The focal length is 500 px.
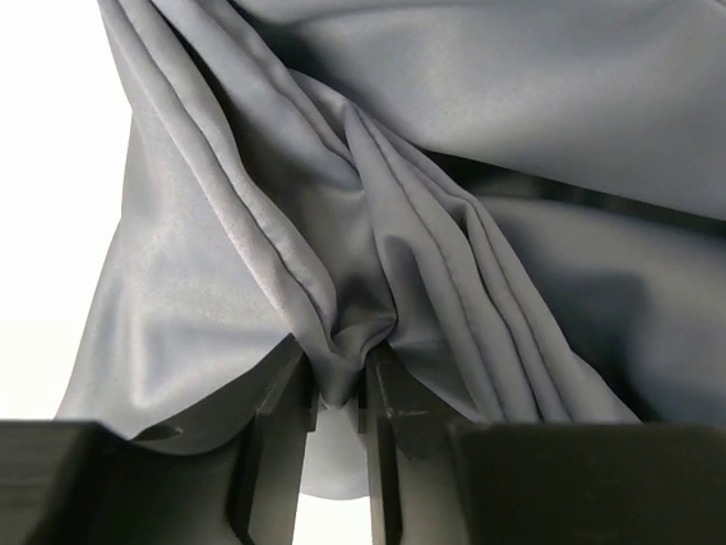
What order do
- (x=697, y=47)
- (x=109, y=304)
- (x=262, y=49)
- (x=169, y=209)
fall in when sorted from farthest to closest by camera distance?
(x=109, y=304), (x=169, y=209), (x=262, y=49), (x=697, y=47)

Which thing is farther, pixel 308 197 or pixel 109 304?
pixel 109 304

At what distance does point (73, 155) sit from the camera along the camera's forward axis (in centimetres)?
18.8

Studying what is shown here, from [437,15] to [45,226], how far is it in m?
0.17

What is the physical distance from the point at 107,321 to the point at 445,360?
0.12 metres

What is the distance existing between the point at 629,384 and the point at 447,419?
5.7cm

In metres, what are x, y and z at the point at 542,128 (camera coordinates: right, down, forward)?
(0.040, -0.032, 0.111)

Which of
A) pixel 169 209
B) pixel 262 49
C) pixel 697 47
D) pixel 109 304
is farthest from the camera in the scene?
pixel 109 304

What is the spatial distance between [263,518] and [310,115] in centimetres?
8.8

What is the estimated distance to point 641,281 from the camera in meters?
0.11

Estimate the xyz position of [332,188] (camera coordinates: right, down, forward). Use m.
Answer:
(-0.007, -0.020, 0.123)

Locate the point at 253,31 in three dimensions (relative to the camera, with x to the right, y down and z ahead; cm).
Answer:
(-2.6, -5.7, 11.8)

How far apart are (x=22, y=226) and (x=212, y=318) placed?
120mm

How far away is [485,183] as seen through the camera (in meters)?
0.13

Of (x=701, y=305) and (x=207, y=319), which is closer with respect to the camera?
(x=701, y=305)

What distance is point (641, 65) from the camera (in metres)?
0.10

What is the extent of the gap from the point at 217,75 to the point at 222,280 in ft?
0.17

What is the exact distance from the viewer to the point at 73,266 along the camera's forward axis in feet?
0.67

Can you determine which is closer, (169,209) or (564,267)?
(564,267)

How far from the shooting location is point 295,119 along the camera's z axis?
118 millimetres

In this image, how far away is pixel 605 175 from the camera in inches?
4.51

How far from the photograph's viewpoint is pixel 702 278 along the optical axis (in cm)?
11.1

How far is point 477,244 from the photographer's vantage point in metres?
0.12
